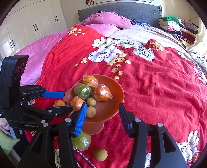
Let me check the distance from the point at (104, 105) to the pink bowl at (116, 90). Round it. 4cm.
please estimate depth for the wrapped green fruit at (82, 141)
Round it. 11cm.
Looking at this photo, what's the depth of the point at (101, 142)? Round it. 13cm.
